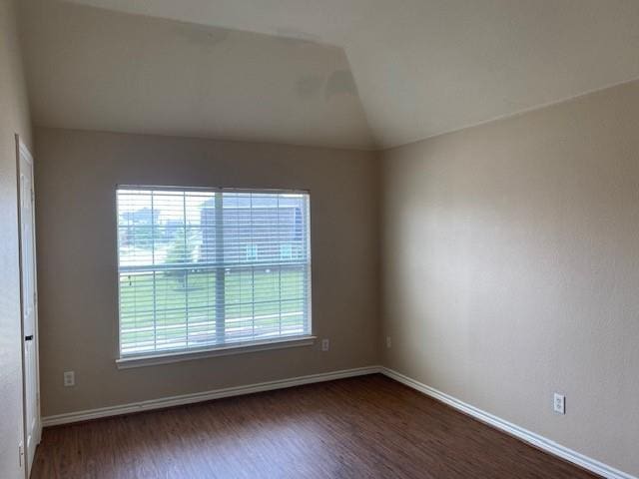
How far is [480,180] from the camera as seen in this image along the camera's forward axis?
3.71 metres

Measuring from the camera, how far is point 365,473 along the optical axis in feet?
9.65

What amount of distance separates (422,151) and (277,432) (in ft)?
8.79

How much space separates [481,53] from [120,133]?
9.21ft

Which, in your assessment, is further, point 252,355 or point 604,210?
point 252,355

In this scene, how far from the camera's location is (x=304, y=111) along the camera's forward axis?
4215mm

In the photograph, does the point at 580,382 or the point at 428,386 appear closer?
the point at 580,382

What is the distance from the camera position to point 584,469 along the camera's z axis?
2.92 meters

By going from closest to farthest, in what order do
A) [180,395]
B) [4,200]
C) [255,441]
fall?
[4,200]
[255,441]
[180,395]

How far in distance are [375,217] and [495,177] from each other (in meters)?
1.60

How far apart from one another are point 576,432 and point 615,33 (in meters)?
2.35

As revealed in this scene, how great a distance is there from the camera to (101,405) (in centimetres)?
385

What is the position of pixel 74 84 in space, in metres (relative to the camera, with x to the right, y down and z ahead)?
(-1.76, -1.11, 3.41)

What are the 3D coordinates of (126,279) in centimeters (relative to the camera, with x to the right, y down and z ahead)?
(-160, 33, 394)

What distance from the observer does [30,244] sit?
3275 mm

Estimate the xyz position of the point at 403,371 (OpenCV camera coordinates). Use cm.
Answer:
(82, 129, 465)

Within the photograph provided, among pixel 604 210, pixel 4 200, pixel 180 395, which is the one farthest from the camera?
pixel 180 395

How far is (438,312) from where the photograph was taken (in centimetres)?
418

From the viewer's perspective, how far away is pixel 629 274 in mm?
2723

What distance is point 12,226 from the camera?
2.42 m

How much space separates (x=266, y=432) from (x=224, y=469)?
0.58 meters

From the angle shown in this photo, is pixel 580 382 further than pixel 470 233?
No

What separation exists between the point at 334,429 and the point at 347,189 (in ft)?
7.58
